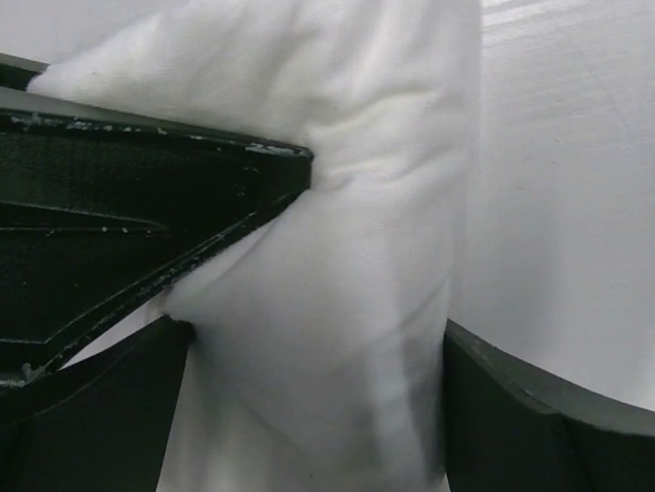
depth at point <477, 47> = 4 in
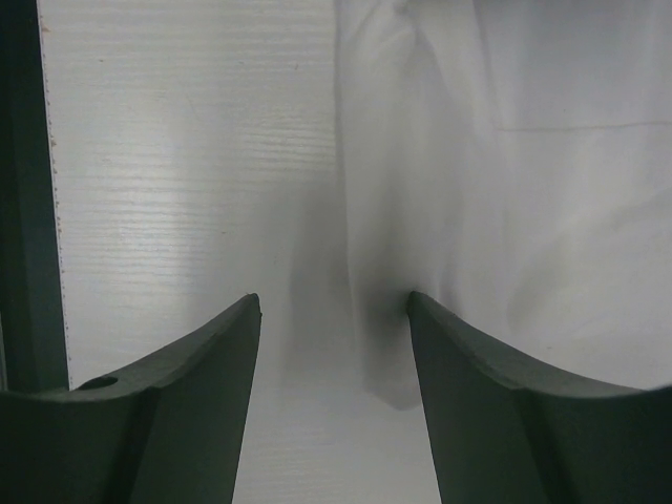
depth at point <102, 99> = 7 in
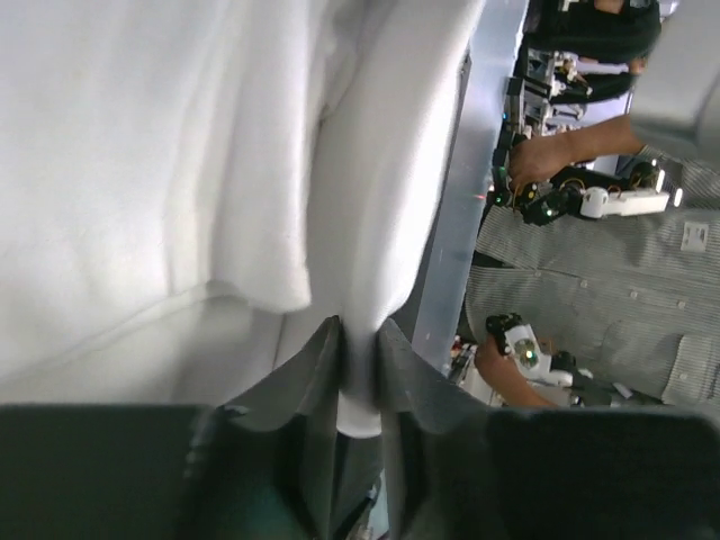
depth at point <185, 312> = 5 in
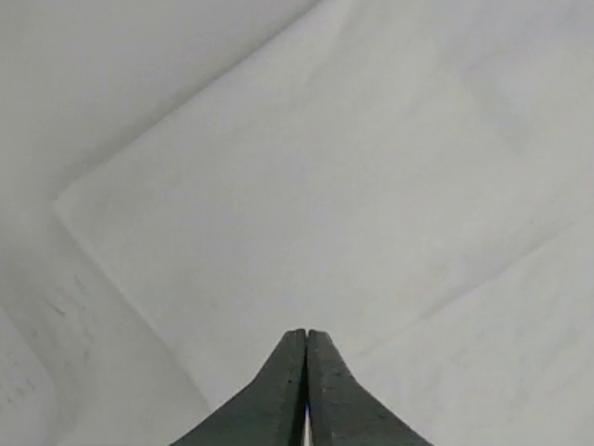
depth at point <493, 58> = 11 in
